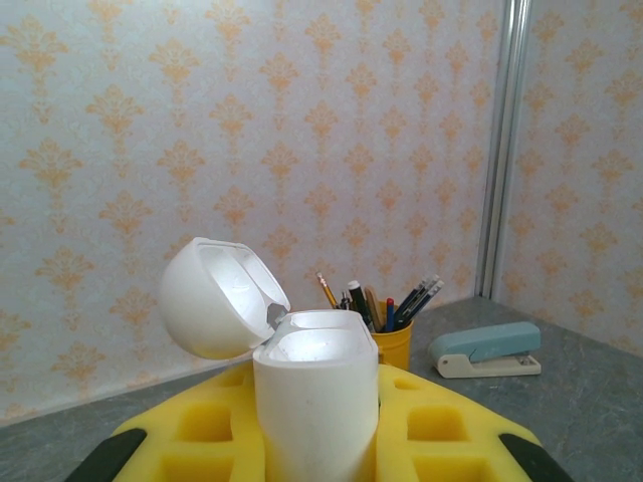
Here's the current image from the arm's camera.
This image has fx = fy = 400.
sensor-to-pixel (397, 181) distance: 70.8 centimetres.
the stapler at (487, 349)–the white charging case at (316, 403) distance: 54.3 centimetres.
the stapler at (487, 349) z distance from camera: 53.3 centimetres.
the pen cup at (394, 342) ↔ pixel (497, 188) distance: 53.8 centimetres.
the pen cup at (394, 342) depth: 42.1 centimetres.
